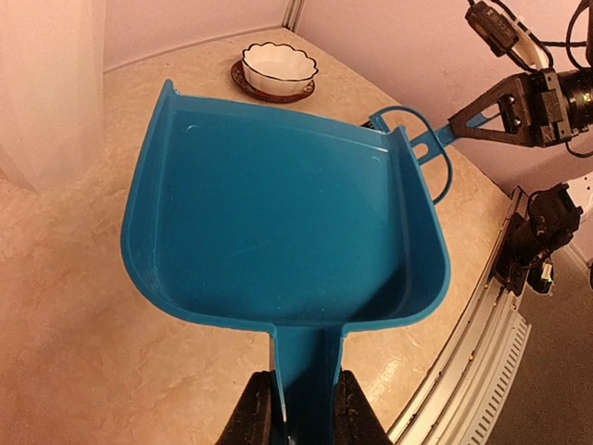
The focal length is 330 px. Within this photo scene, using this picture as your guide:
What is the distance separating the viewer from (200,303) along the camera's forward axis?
0.103 meters

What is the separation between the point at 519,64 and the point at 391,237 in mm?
247

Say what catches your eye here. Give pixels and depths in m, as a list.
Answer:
- blue dustpan (278,232): 0.123 m
- bowl (274,67): 0.589 m

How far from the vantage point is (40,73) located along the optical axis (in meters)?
0.214

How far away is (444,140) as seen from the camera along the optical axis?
0.280 m

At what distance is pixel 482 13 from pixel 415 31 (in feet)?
1.535

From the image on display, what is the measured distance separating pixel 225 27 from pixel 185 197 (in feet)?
2.359

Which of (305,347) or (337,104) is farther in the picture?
(337,104)

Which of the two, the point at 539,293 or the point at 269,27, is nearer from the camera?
the point at 539,293

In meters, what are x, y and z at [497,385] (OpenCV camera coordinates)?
(0.269, 0.218, 0.347)

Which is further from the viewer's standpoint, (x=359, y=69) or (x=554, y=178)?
(x=359, y=69)

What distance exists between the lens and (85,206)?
1.142 feet

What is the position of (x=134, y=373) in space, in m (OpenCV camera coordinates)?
(-0.157, 0.145, 0.267)

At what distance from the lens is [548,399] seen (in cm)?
34.5

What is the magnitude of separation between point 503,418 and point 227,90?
67.3 centimetres

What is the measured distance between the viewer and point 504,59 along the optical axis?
1.691ft

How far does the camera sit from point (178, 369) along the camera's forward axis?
0.925ft

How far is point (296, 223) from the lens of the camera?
0.415 ft
